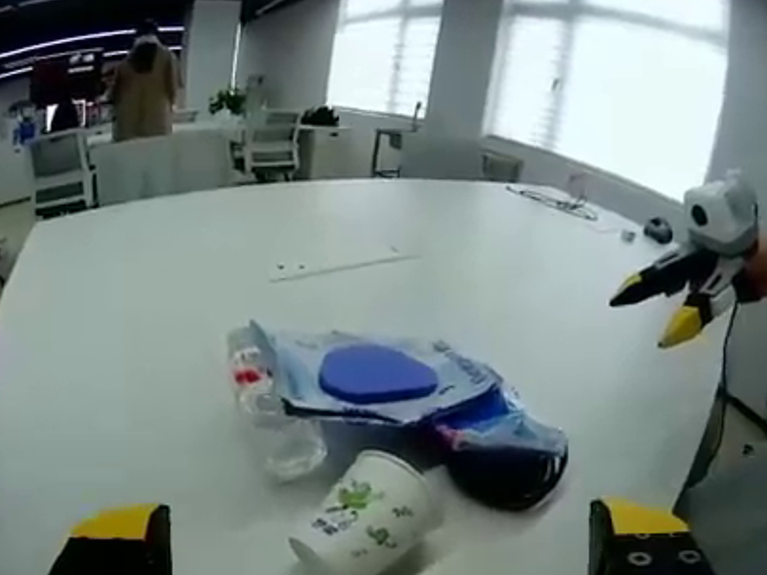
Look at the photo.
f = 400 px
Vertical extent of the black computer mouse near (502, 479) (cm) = 3
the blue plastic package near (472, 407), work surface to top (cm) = 8
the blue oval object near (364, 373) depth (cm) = 33
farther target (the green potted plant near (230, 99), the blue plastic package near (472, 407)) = green potted plant
